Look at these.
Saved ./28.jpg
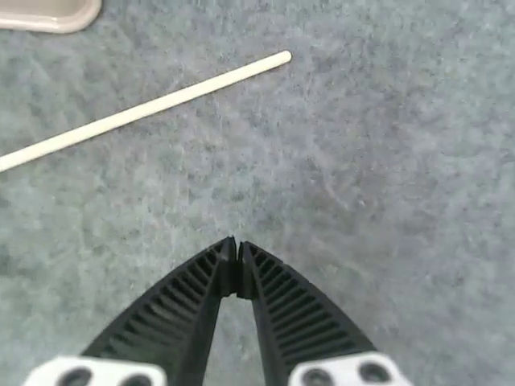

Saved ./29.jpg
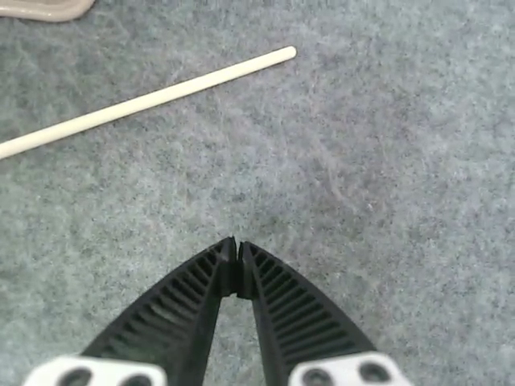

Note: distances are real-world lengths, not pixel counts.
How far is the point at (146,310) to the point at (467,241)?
About 0.159 m.
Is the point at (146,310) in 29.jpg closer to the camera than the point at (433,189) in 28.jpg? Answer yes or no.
Yes.
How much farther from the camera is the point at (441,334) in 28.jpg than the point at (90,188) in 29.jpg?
0.026 m.
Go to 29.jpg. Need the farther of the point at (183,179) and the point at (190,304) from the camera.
The point at (183,179).
